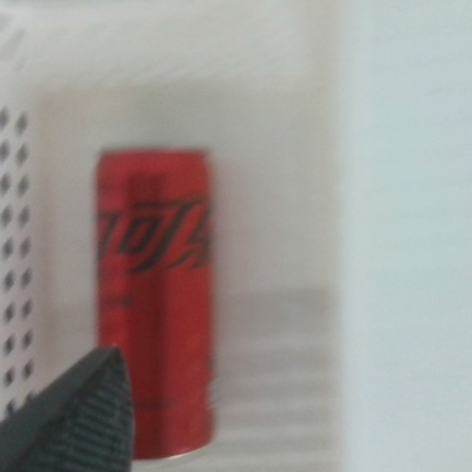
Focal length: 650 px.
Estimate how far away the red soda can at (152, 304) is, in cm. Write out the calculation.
Physical span ≈ 4.8 cm
Edges: (98, 305), (210, 303)
Apparent span = sqrt((210 - 98)^2 + (305 - 303)^2) = 112 px
Distance from the camera = focal length * physical span / apparent span = 650 * 4.8 / 112 = 27.9 cm
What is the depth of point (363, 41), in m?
0.35
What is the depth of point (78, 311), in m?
0.34
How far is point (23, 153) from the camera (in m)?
0.33
